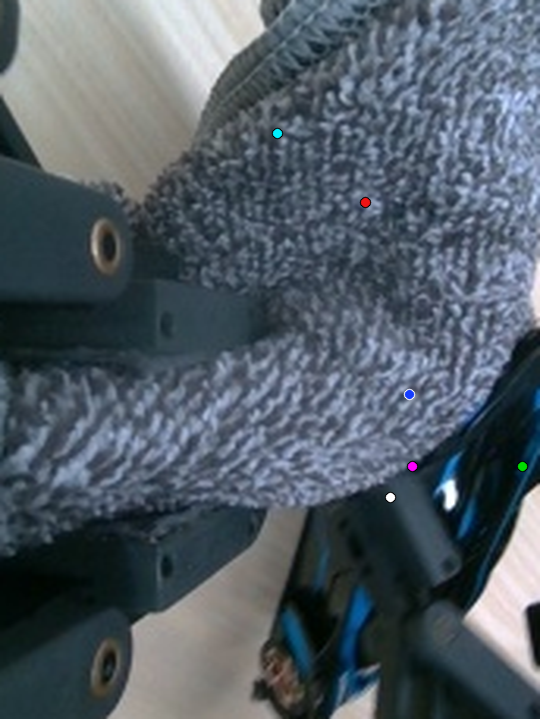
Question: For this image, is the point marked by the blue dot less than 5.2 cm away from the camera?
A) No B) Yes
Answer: A) No

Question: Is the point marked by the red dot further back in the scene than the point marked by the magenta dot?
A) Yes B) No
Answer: B) No

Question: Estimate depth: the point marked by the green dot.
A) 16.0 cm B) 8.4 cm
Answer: A) 16.0 cm

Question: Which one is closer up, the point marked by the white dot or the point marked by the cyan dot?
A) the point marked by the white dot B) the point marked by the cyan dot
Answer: B) the point marked by the cyan dot

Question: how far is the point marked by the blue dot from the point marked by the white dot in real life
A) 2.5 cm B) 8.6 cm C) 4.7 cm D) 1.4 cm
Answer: C) 4.7 cm

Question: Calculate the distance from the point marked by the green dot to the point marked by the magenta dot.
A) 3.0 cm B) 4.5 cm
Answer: A) 3.0 cm

